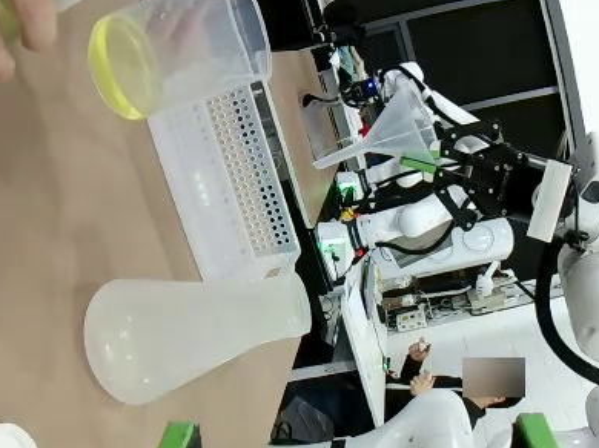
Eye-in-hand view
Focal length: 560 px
farther of point [441, 441] and point [22, 163] - Point [441, 441]
point [569, 418] camera distance - 3.28 m
distance camera to point [397, 309] - 4.65 m
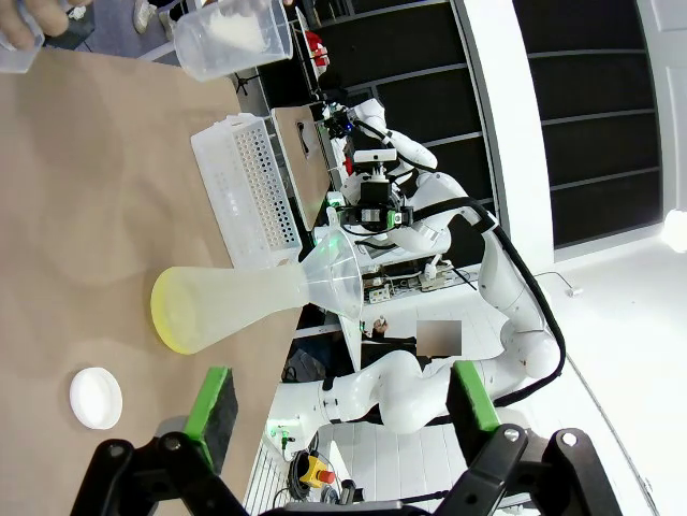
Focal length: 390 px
farther of point [349, 359] and point [609, 251] - Point [609, 251]
point [554, 184] camera distance - 4.20 m
distance camera to point [435, 97] - 3.93 m
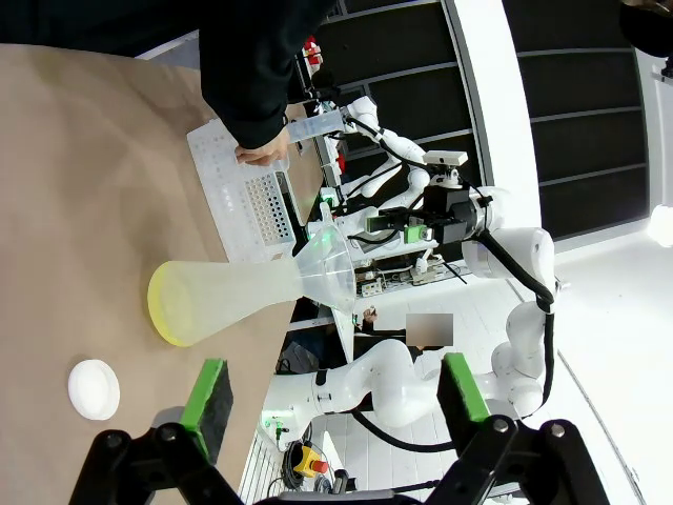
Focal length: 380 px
farther of point [410, 218] and point [305, 442] - Point [305, 442]
point [573, 105] camera distance - 3.76 m
distance camera to point [575, 269] - 4.21 m
